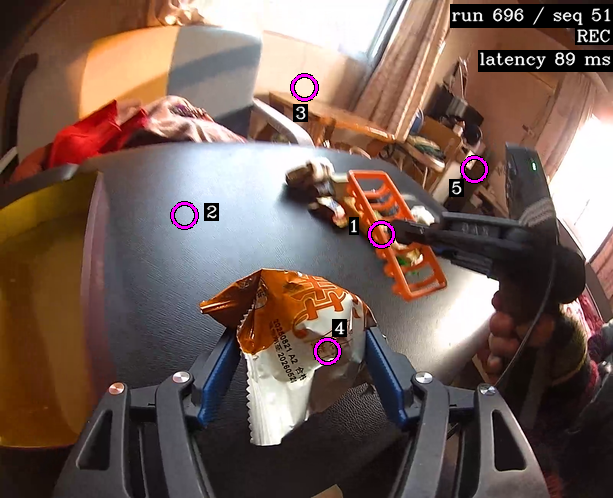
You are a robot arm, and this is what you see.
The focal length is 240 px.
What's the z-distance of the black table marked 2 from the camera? 10.1 inches
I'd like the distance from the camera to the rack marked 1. 7.6 inches
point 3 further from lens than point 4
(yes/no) yes
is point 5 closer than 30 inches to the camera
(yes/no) no
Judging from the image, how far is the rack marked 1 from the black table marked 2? 8.7 inches
